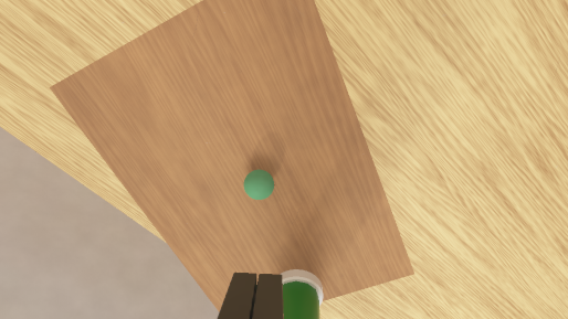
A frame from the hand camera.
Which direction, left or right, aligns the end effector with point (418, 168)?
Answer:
right
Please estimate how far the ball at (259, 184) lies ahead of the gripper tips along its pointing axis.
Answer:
0.281 m
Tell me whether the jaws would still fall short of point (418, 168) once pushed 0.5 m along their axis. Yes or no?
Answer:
no
